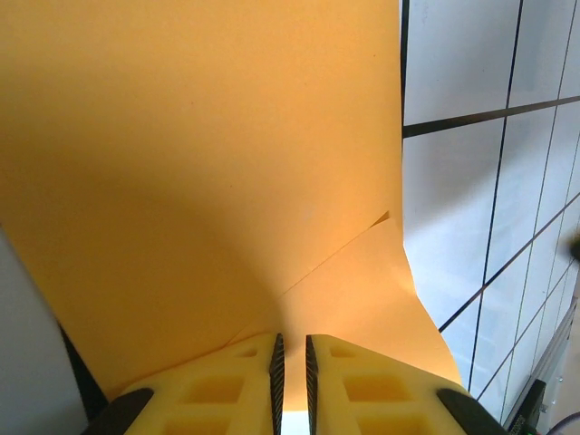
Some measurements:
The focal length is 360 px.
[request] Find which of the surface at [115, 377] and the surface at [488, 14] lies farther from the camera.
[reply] the surface at [488, 14]
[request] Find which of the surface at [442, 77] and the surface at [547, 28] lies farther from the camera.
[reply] the surface at [547, 28]
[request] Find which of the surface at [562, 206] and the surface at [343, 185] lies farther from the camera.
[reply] the surface at [562, 206]
